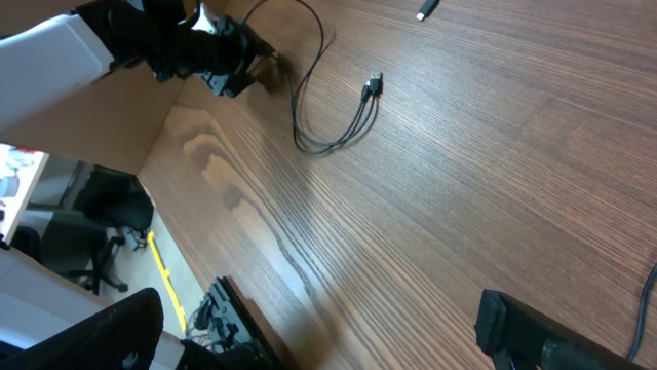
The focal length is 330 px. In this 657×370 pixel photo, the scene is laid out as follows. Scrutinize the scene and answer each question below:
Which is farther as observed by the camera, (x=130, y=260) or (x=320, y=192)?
(x=130, y=260)

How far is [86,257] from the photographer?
2430 mm

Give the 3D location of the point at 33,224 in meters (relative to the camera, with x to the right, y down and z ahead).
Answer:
(-1.846, 0.253, 2.085)

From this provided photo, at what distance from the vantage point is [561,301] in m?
0.298

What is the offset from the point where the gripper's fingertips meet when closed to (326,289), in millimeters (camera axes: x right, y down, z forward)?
(3, 103, 344)

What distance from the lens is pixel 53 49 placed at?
296 mm

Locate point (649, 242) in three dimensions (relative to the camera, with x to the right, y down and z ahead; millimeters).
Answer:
(268, 47, 272)

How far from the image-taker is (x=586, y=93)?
0.313 meters

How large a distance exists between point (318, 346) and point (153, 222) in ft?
7.028

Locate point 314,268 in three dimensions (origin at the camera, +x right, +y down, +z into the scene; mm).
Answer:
(-14, 115, 454)

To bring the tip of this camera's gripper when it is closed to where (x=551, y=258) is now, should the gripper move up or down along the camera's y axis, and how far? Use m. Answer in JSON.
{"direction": "down", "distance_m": 0.034}

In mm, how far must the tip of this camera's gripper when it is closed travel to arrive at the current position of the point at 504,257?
297

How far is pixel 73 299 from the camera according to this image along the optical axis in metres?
0.282

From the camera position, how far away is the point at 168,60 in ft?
1.321

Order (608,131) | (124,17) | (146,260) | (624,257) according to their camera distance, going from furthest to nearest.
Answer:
(146,260) > (124,17) > (608,131) > (624,257)

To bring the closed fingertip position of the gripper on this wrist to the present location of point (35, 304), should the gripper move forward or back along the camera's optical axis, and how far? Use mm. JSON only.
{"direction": "forward", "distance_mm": 164}

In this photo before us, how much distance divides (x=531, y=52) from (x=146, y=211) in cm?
234.6

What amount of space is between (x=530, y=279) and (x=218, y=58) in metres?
0.452

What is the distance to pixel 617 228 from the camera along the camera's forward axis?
285 millimetres

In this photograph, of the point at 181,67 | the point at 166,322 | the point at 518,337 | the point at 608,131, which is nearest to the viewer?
the point at 518,337

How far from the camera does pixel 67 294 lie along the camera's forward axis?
27.9 centimetres

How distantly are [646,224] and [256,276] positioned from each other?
45.6 centimetres

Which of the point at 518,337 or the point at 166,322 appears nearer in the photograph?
the point at 518,337

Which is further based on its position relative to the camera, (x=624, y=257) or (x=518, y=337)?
(x=624, y=257)

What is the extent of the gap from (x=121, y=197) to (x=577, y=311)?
2.444m

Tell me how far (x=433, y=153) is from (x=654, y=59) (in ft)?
0.666

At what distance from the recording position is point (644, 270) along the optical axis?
0.271 m
